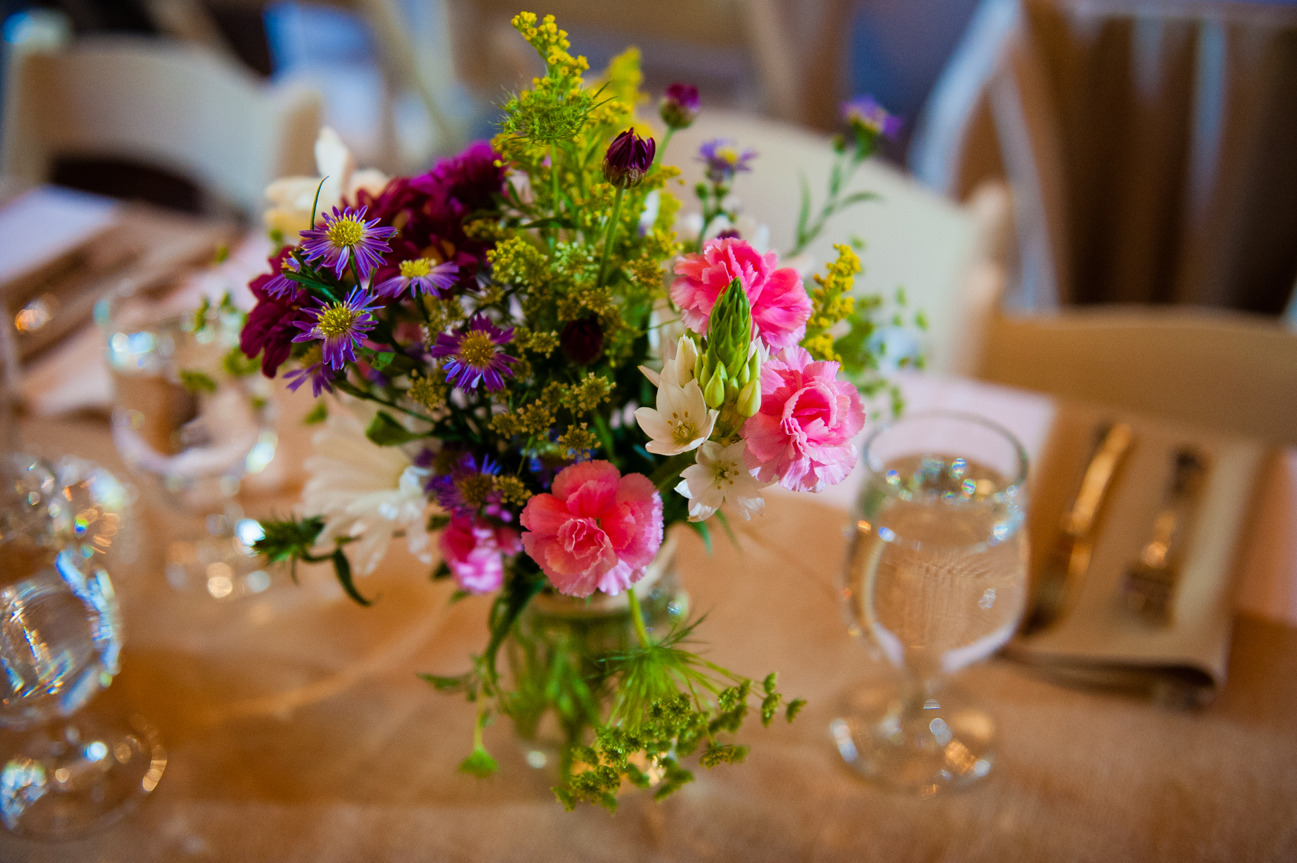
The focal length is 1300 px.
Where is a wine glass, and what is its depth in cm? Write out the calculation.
Position in the image: (932, 595)
Edges: (910, 789), (952, 413)
Size in pixels = sqrt((952 - 910)^2 + (789 - 413)^2) = 378 px
True size ≈ 15.6 cm
Depth = focal length * true size / size in pixels = 1300 * 15.6 / 378 = 53.7 cm
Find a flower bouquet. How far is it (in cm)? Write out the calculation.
Position in the image: (559, 396)
Edges: (514, 20), (663, 792)
Size in pixels = sqrt((663 - 514)^2 + (792 - 20)^2) = 786 px
True size ≈ 26.9 cm
Depth = focal length * true size / size in pixels = 1300 * 26.9 / 786 = 44.5 cm
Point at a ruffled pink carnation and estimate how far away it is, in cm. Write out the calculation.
Position in the image: (805, 423)
Edges: (801, 348), (807, 491)
Size in pixels = sqrt((807 - 801)^2 + (491 - 348)^2) = 143 px
True size ≈ 4.5 cm
Depth = focal length * true size / size in pixels = 1300 * 4.5 / 143 = 40.9 cm
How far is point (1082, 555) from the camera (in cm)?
63.8
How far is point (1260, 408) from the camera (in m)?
0.810
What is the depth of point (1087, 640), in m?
0.599
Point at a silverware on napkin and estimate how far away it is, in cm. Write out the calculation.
Position in the image: (1076, 532)
Edges: (1030, 633), (1121, 423)
Size in pixels = sqrt((1121 - 1030)^2 + (633 - 423)^2) = 229 px
True size ≈ 11.3 cm
Depth = focal length * true size / size in pixels = 1300 * 11.3 / 229 = 64.1 cm
